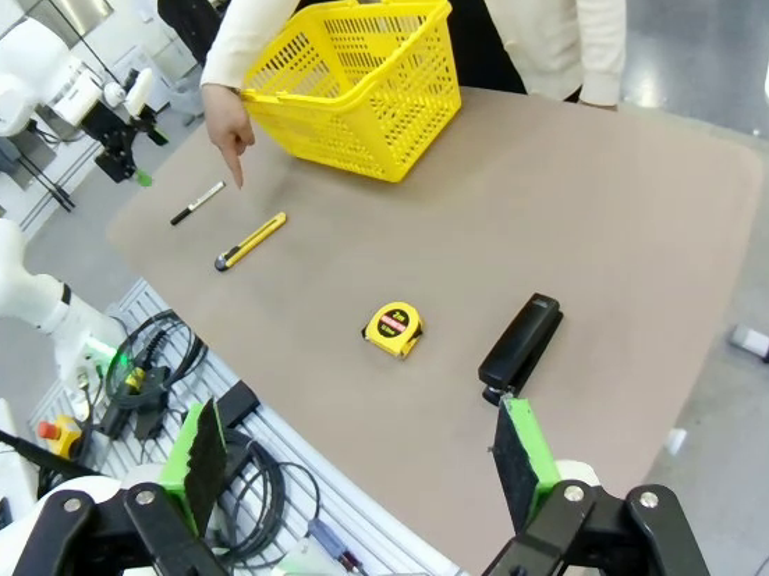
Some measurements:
Operator: Should a claim that the tape measure takes up less space than the yellow basket at pixel x=378, y=89 be corrected?
Robot: no
Operator: If a slot were just wide enough for the tape measure to pass through, could the yellow basket at pixel x=378, y=89 pass through it too?
Robot: no
